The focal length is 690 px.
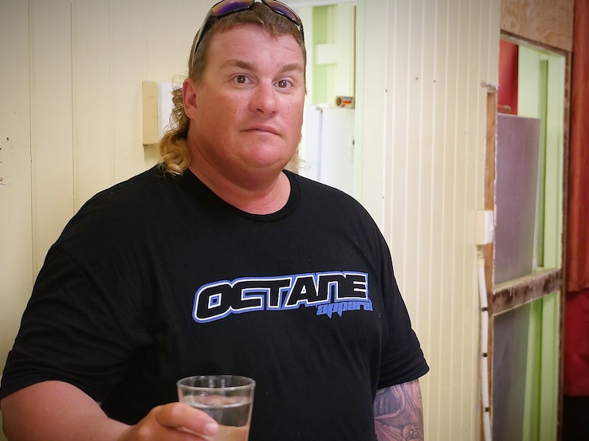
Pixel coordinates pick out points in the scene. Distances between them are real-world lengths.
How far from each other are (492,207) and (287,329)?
71.8 inches

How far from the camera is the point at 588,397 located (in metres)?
3.68

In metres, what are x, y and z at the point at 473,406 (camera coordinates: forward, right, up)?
(2.78, 0.72, -0.75)

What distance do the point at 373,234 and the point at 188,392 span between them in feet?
2.39

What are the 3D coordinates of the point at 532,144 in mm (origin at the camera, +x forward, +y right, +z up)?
(3372, 1163, 371)

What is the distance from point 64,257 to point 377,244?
0.66 metres

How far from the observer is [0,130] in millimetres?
1223

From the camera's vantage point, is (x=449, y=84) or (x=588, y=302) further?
(x=588, y=302)

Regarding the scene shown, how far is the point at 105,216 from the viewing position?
3.75 feet

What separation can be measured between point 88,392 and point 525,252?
8.78 feet

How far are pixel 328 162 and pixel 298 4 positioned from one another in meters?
0.87

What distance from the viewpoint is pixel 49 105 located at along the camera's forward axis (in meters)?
1.30

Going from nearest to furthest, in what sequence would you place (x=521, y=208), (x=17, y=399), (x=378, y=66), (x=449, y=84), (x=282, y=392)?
(x=17, y=399), (x=282, y=392), (x=378, y=66), (x=449, y=84), (x=521, y=208)

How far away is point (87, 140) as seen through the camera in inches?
54.3

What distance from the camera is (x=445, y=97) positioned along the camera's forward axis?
2461mm

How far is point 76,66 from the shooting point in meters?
1.35

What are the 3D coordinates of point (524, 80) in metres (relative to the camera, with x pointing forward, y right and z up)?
(3.59, 1.19, 0.73)

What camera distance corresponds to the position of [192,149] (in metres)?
1.31

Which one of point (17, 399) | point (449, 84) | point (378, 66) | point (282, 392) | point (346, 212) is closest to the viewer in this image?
point (17, 399)

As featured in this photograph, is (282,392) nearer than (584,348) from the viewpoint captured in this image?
Yes

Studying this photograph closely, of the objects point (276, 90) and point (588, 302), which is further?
point (588, 302)

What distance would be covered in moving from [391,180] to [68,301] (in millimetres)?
1296

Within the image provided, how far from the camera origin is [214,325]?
1.15 meters
